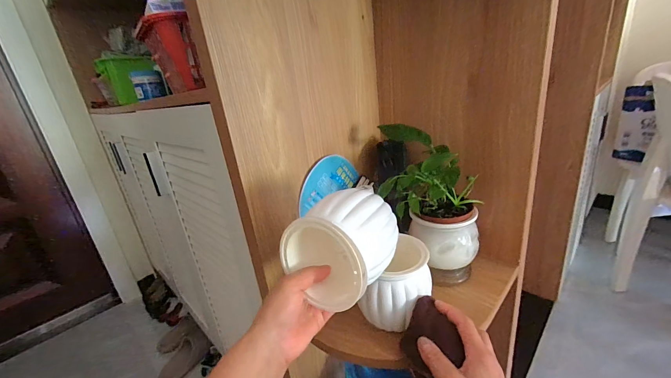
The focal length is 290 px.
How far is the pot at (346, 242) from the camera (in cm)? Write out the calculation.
Endpoints: (285, 273), (380, 196)
Physical size ≈ 14.1 cm
Size in pixels = √((380 − 285)² + (273 − 196)²) = 122 px
Depth = focal length × physical size / size in pixels = 290 × 14.1 / 122 = 33.5 cm
